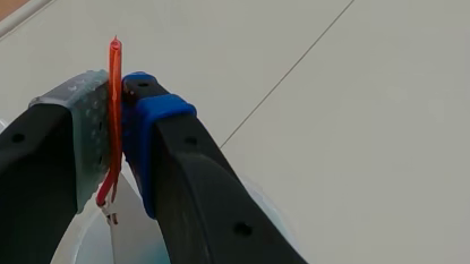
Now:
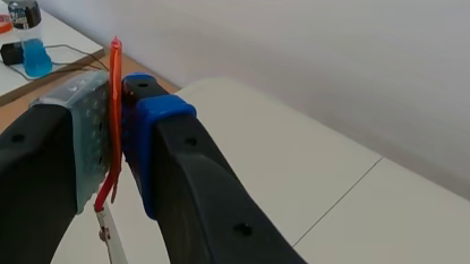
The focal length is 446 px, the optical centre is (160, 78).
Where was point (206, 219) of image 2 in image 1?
on the gripper
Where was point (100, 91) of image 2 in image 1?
on the gripper
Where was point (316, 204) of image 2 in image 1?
[328, 5]
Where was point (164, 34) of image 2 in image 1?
out of view
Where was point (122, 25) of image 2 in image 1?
out of view
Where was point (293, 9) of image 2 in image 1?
out of view
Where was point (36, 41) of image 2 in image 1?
out of view
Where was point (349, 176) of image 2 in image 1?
out of view
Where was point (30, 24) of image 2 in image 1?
out of view
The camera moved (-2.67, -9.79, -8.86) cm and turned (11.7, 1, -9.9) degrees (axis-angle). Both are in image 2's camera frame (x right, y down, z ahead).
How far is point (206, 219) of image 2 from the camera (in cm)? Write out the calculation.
In image 1: it moves with the camera, so can't triangulate
Depth ~ 6.8 cm
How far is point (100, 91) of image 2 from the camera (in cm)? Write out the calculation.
In image 1: it moves with the camera, so can't triangulate
Depth ~ 11.6 cm
